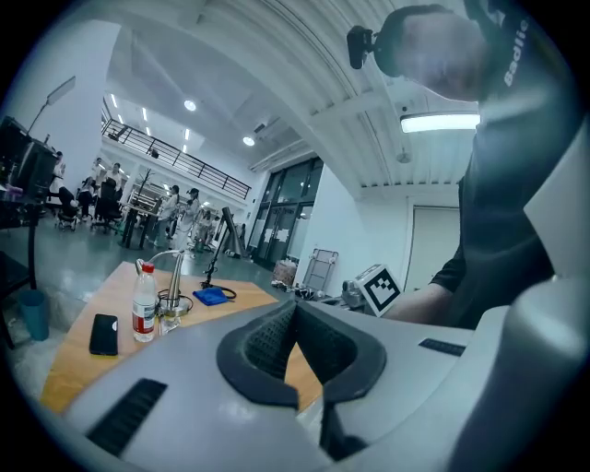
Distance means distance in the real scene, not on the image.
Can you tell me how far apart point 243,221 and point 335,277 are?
396.3 centimetres

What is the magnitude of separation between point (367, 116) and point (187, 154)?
17.944 feet

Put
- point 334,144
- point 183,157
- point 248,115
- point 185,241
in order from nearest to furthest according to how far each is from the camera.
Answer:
point 334,144 → point 185,241 → point 248,115 → point 183,157

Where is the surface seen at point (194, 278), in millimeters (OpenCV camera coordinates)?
(-682, 295, 792)

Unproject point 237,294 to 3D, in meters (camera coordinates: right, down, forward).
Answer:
(-0.386, 0.395, 0.843)

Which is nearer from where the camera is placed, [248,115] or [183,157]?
[248,115]

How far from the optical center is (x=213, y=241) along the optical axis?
425.5 centimetres

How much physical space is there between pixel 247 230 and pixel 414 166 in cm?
509.1

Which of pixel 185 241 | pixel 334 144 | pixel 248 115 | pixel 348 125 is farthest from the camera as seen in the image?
pixel 248 115

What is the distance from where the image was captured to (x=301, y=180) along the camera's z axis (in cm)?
442.4

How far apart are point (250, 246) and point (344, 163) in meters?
4.17

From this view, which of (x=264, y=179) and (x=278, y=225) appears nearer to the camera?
(x=278, y=225)

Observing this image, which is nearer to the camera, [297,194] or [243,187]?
[297,194]

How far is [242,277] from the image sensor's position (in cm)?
296.3

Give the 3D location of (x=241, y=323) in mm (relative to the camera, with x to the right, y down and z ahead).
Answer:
(-31, 50, 69)

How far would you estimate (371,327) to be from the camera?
63mm

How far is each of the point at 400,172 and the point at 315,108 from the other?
71.05 inches

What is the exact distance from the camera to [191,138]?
374.4 cm

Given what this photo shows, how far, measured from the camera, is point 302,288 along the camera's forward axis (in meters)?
3.02

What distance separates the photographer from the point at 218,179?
461.7cm

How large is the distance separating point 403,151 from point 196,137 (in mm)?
6120

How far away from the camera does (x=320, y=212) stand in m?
3.49

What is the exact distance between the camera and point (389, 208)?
251.0cm
